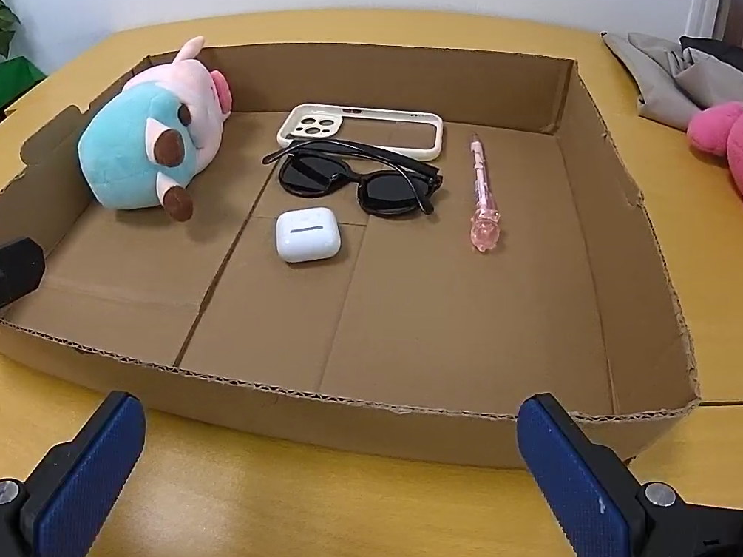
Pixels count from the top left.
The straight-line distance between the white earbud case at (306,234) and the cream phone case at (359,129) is 16.6cm.
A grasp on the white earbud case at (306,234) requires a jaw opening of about 4.6cm.
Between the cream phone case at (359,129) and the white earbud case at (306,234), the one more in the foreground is the white earbud case.
